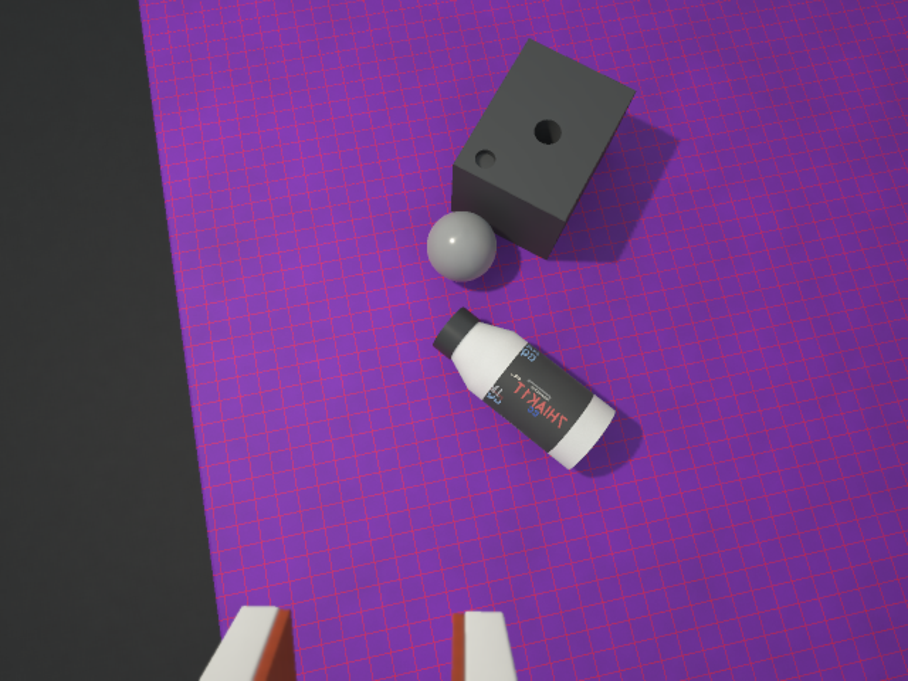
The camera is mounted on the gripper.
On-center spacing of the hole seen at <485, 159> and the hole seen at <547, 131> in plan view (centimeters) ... 4
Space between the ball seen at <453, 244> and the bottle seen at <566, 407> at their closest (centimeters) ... 2
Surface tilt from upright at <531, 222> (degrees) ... 0
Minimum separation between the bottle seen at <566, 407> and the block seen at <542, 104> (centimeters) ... 6
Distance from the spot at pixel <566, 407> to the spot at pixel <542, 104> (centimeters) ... 17
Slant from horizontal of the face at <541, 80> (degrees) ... 0
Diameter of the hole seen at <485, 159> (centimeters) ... 1
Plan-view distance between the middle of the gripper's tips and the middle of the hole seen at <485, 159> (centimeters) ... 20
